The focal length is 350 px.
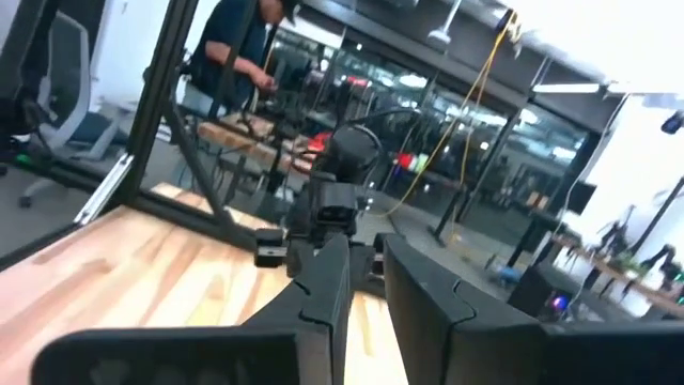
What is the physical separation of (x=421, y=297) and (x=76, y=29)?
2500 millimetres

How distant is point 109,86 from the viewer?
8.619ft

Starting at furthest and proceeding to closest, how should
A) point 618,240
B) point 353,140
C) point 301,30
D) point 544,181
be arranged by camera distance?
point 544,181 > point 301,30 > point 618,240 > point 353,140

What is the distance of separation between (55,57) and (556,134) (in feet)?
17.856

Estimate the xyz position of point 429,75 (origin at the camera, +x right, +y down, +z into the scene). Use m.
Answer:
(1.206, -1.537, 4.684)

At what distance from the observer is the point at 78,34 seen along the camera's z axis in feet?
6.222

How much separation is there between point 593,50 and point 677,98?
109.1 centimetres

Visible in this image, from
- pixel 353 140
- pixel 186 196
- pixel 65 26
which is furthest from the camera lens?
pixel 65 26

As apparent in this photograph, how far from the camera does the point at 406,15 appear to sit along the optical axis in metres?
4.492

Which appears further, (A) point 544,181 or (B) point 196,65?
(A) point 544,181

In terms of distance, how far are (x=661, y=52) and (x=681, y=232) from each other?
5.742 feet

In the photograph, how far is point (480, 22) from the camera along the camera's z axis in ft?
14.840

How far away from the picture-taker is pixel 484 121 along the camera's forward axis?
189.37 inches

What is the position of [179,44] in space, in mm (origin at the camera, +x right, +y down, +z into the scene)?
(-288, -260, 621)

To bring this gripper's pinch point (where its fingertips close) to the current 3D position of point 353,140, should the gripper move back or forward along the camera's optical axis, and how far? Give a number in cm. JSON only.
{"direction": "forward", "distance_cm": 31.8}

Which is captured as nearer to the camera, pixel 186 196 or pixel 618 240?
pixel 186 196

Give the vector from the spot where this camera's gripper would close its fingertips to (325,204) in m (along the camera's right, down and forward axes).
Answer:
(-0.026, -0.002, 0.275)

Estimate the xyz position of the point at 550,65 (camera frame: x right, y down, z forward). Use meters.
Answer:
(2.828, -1.653, 4.616)

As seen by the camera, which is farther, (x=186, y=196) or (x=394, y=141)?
(x=394, y=141)

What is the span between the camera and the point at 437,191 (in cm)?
496.2

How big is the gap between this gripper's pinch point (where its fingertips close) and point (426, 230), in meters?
4.918

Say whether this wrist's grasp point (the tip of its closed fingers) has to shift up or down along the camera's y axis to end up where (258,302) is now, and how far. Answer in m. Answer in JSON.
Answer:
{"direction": "down", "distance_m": 0.174}

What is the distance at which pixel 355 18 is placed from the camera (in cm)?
451.7

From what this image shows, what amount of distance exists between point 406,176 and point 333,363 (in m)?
4.837

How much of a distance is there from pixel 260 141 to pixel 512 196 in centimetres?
434.9

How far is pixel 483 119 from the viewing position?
4.806 metres

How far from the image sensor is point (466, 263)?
13.830 ft
